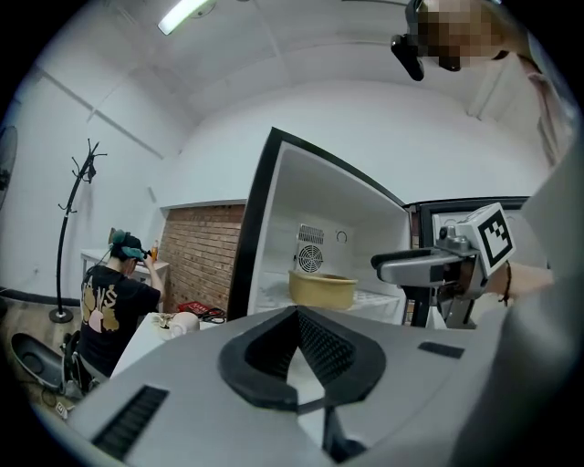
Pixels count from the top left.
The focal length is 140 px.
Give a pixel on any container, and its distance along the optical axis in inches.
(321, 289), 7.5 inches
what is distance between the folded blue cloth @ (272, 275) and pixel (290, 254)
I can't answer that: there isn't a folded blue cloth in the photo.
